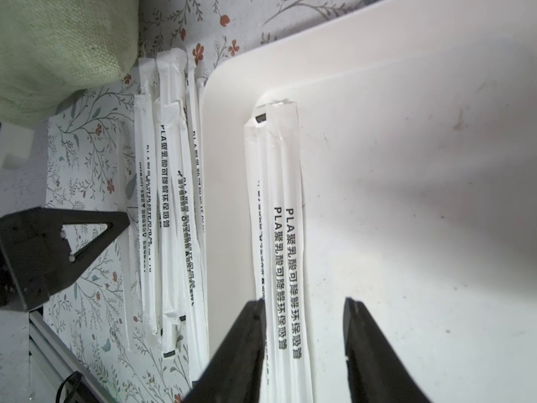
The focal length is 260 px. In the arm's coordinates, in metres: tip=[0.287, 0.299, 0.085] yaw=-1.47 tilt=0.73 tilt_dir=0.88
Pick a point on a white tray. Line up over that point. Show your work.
White tray: pixel (457, 91)
Where the gripper would land: (365, 267)
Error right in the picture ~ 0.048 m
Error up in the picture ~ 0.091 m
Picture right, in the arm's axes = (cos(yaw), sin(yaw)) = (cos(-1.47), sin(-1.47)) = (0.101, -0.995)
Picture up, in the arm's axes = (-sin(yaw), cos(yaw)) = (0.995, 0.101)
Move = error right * picture right + error up * picture up = 0.048 * (0.101, -0.995) + 0.091 * (0.995, 0.101) = (0.095, -0.039) m
New position = tip + move = (0.287, 0.299) + (0.095, -0.039) = (0.382, 0.260) m
Distance to move = sqrt(0.095**2 + (-0.039)**2) = 0.103 m
Already lined up (within 0.02 m)? 0.103 >= 0.02, so no
